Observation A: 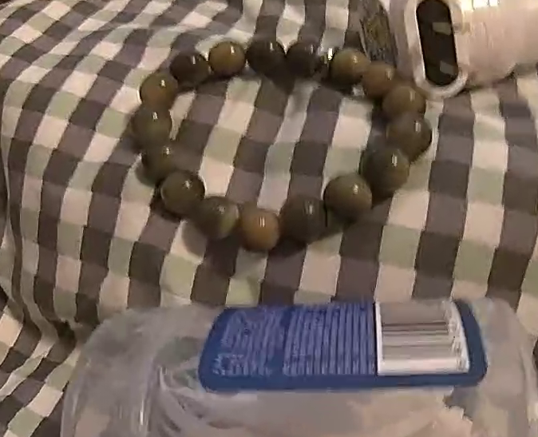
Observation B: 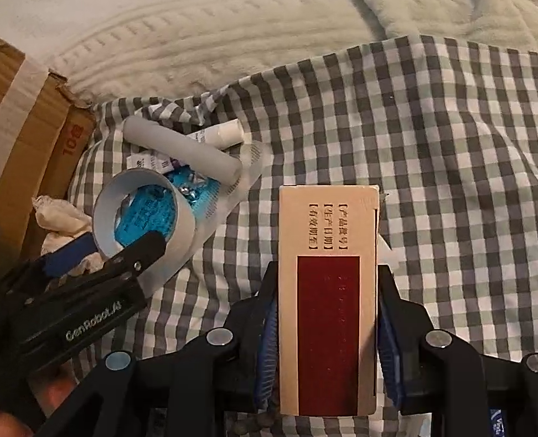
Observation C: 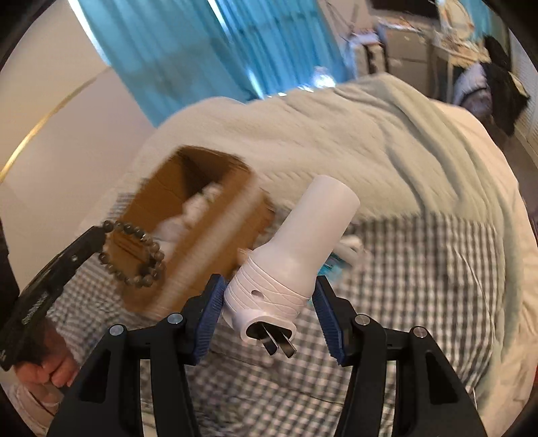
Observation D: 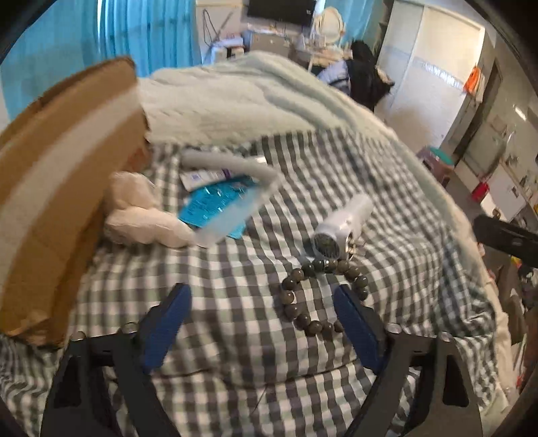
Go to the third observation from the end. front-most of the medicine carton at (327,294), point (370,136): medicine carton at (327,294)
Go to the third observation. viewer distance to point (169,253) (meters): 0.241
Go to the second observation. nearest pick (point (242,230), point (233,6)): point (242,230)
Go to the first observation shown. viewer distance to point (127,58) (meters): 0.143
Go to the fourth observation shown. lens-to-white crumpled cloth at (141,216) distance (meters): 0.165
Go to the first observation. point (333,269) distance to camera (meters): 0.114
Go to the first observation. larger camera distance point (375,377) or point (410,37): point (410,37)
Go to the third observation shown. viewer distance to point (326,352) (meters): 0.239
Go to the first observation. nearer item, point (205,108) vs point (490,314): point (490,314)
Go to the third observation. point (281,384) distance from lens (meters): 0.237
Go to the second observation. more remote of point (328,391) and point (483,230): point (483,230)
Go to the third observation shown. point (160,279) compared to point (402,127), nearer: point (160,279)
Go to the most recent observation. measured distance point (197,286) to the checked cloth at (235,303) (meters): 0.033
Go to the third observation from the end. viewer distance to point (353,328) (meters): 0.090
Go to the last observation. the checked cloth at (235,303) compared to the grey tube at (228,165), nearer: checked cloth
